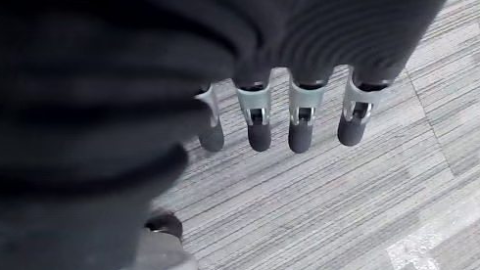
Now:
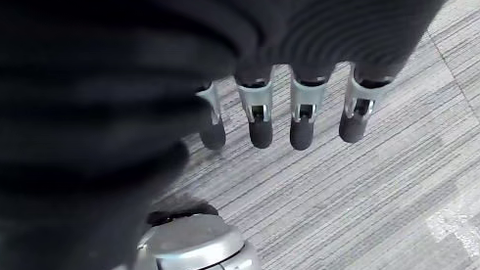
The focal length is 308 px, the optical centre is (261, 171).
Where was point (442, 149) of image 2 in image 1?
[408, 181]
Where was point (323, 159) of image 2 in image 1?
[294, 181]
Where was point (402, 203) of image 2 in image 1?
[366, 230]
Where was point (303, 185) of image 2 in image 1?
[271, 204]
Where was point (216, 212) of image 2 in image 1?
[179, 227]
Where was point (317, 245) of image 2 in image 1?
[280, 265]
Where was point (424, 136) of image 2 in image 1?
[393, 167]
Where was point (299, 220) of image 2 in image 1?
[264, 239]
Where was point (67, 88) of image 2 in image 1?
on the gripper
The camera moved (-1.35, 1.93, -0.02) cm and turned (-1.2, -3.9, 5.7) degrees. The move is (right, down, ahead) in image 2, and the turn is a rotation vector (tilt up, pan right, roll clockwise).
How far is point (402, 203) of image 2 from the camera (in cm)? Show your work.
Same point in image 1: (366, 230)
Lens distortion: small
Corrected for the turn = (366, 230) rotated by (1.2, 3.9, -5.7) degrees = (395, 213)
Disparity in y = 213 - 203 = 10 px
Pixels from centre = 213 - 171 = 42 px
Depth = (focal length * move down - pixels from centre * move ahead) / disparity = (308 * 1.93 - 42 * (-0.02)) / 10 = (594.44 - (-0.84)) / 10 = 595.28 / 10 = 59.5 cm
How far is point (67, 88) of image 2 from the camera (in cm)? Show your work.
Same point in image 1: it moves with the camera, so can't triangulate
Depth ~ 5.2 cm
